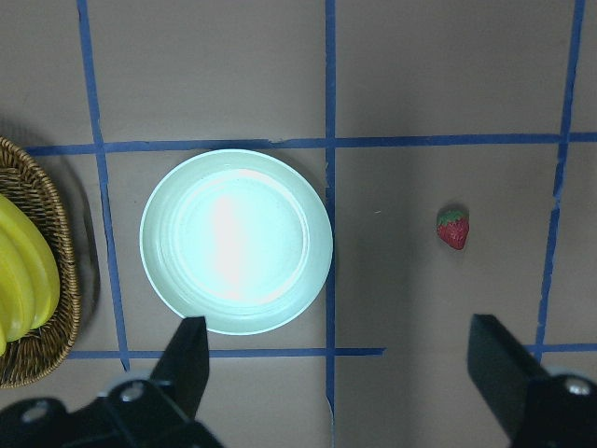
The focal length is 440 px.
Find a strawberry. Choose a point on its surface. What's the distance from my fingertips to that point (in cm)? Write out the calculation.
Where the fingertips would meet: pixel (337, 328), depth: about 15.9 cm
Strawberry: pixel (452, 223), depth: about 43.9 cm
Forward = object depth - fingertip depth = 43.9 - 15.9 = 28.0 cm
Right of the fingertips: about 13.6 cm
Down from the fingertips: about -3.7 cm
Straight-line distance = sqrt(forward^2 + right^2 + down^2) = sqrt(28.0^2 + 13.6^2 + (-3.7)^2) = 31.3 cm
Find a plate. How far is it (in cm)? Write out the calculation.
Location: (235, 232)
Opposite edges: (148, 200), (324, 282)
Size in pixels = sqrt((324 - 148)^2 + (282 - 200)^2) = 194 px
True size: about 20.0 cm
Distance = focal length * true size / size in pixels = 440 * 20.0 / 194 = 45.4 cm
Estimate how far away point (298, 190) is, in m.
0.45
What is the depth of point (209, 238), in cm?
46.5
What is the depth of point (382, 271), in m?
0.48
